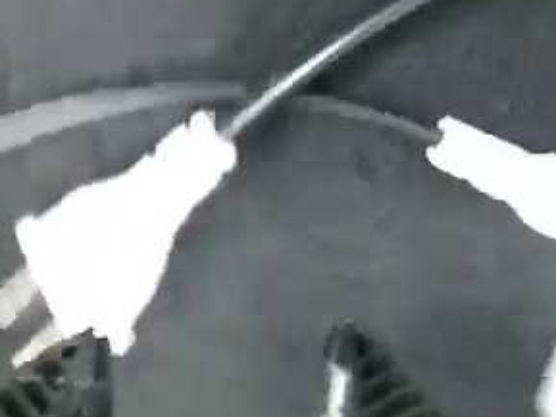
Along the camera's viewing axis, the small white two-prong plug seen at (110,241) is 15 centimeters out.
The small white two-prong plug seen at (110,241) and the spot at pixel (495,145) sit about 7 centimeters from each other.
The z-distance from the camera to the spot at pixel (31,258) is 16 centimeters.
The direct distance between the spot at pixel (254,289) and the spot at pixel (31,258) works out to 4 centimeters.
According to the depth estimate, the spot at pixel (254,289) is 16 centimeters from the camera.
